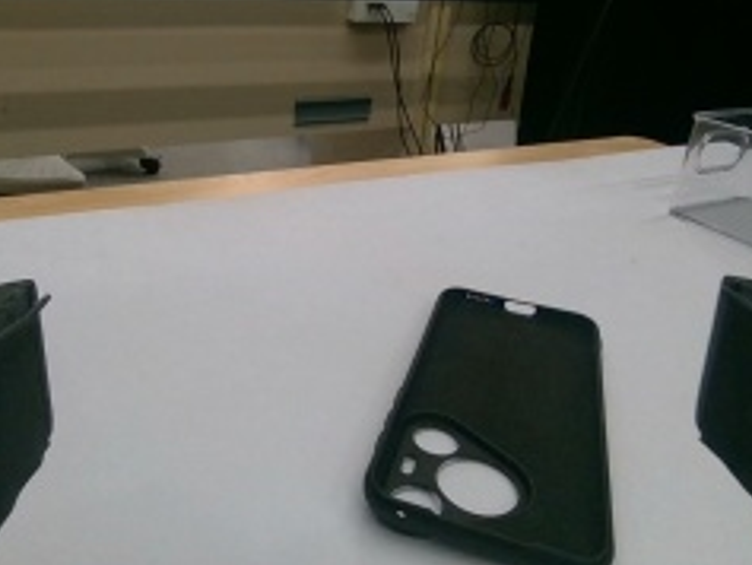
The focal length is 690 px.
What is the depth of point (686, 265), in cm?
42.3
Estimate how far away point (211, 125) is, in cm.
157.2
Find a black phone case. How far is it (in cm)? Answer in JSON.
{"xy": [502, 388], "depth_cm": 29.4}
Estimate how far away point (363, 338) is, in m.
0.327
